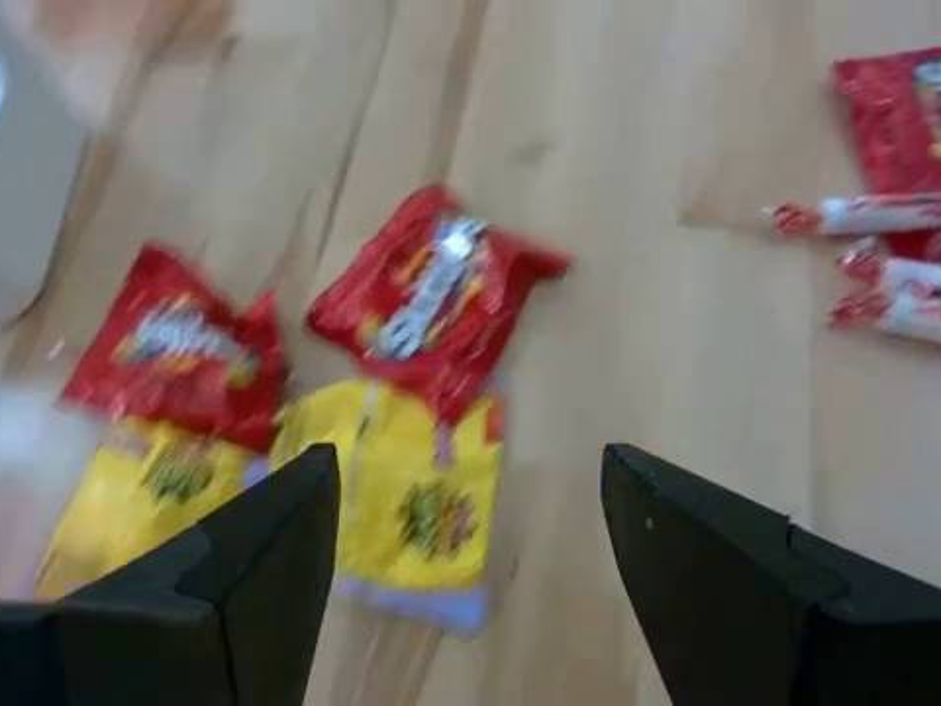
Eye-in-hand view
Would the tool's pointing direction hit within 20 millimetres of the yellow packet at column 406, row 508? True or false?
false

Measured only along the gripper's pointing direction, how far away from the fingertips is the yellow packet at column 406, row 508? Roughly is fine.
about 76 millimetres

